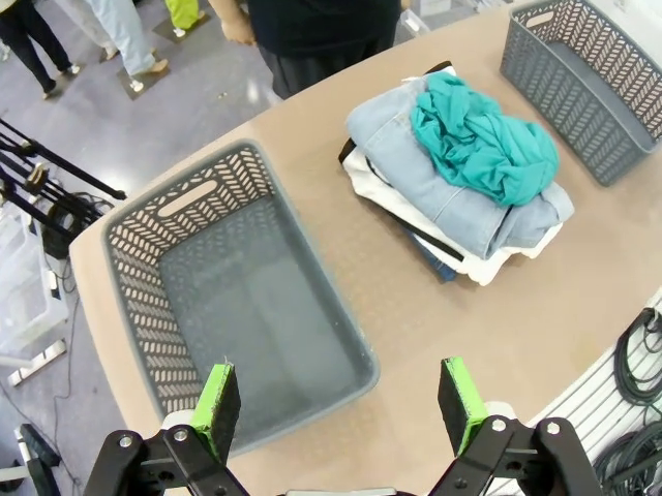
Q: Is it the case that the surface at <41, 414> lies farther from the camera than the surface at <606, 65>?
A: yes
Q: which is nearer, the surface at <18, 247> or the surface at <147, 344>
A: surface at <147, 344>
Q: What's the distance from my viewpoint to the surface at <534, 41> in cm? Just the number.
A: 43.0
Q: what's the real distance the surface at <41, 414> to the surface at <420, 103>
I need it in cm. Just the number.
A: 202.7
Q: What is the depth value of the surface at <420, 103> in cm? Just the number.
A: 42.3
